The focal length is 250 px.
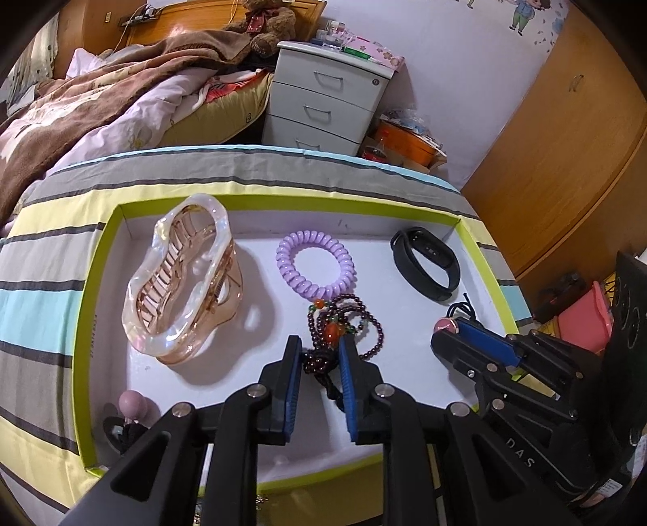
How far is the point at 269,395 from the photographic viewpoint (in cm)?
7.6

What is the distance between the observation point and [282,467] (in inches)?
3.69

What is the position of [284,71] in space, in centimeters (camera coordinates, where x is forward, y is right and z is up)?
(62.8, -12.0, 70.7)

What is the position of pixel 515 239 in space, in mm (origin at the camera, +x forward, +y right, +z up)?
(622, 642, 127)

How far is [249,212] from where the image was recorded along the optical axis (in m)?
0.149

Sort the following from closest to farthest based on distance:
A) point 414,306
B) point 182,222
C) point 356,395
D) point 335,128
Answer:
point 356,395 → point 182,222 → point 414,306 → point 335,128

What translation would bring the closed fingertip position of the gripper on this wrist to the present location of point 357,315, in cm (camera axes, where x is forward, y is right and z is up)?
(2.1, 2.3, 1.2)

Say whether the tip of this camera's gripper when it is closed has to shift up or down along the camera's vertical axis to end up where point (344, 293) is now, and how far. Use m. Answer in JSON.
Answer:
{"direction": "up", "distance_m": 0.026}

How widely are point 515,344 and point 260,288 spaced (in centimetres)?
17.3

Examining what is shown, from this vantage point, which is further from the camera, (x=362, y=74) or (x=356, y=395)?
(x=362, y=74)

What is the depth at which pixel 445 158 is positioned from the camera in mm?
921

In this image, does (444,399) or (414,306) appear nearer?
(444,399)

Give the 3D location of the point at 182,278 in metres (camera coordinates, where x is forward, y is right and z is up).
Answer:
(0.125, -0.077, 0.000)

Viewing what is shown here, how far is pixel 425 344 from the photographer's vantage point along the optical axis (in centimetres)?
15.5

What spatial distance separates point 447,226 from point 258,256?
0.169 m

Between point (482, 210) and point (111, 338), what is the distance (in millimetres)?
1201

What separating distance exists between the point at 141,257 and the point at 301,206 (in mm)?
111

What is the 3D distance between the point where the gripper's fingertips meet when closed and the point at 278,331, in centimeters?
2.3

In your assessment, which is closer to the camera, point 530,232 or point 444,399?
point 444,399

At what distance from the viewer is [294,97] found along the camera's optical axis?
0.704m

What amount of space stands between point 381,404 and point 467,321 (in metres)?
0.112

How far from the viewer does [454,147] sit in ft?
3.402

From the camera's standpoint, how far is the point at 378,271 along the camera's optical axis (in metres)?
0.176

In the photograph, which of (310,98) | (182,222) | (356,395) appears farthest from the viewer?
(310,98)

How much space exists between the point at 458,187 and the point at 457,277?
133.3 cm

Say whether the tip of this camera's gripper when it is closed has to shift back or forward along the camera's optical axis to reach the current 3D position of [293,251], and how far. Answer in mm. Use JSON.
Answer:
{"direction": "forward", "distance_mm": 33}

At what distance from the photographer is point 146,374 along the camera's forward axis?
97mm
